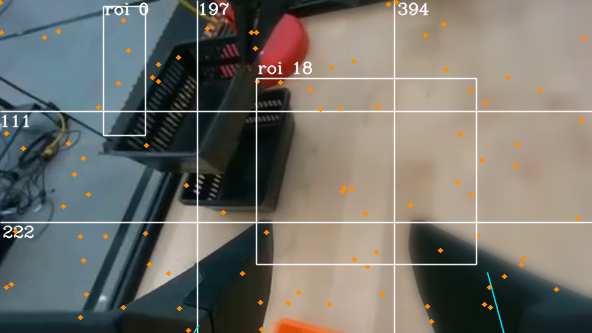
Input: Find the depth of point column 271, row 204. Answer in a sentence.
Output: The camera sees point column 271, row 204 at a depth of 403 mm.
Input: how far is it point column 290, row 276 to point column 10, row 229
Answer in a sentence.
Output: The distance from point column 290, row 276 to point column 10, row 229 is 2244 mm.
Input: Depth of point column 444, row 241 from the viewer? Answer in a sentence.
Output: Point column 444, row 241 has a depth from the camera of 86 mm.
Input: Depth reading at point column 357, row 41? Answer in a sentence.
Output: Point column 357, row 41 appears at a camera distance of 509 mm.
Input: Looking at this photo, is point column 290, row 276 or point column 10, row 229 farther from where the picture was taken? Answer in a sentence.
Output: Depth comparison of point column 290, row 276 and point column 10, row 229: the farther is point column 10, row 229.
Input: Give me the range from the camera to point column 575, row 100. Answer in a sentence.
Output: The camera sees point column 575, row 100 at a depth of 341 mm.
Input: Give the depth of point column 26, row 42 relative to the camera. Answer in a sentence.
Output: Point column 26, row 42 appears at a camera distance of 3329 mm.
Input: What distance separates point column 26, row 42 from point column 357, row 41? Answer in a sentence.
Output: The distance from point column 26, row 42 to point column 357, row 41 is 3890 mm.
